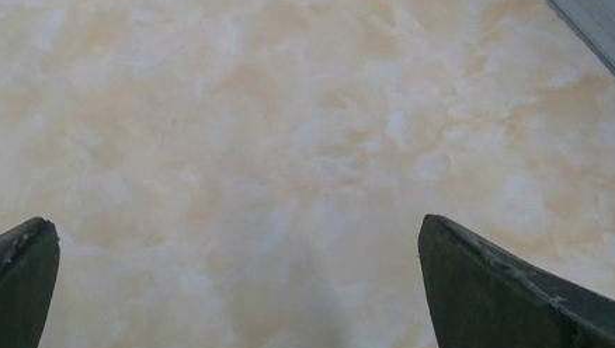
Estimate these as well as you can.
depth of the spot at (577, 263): 234 mm
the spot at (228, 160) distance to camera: 243 mm
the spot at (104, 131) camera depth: 245 mm
